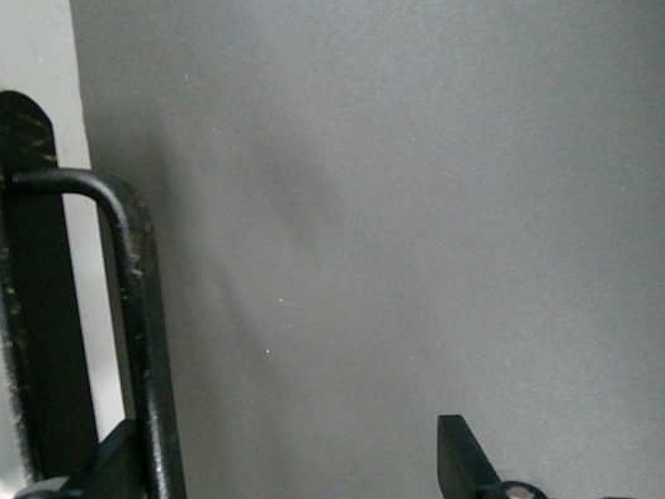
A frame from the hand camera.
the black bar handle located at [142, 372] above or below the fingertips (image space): above
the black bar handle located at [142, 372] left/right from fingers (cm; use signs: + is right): -4
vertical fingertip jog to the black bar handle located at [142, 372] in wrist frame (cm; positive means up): 4
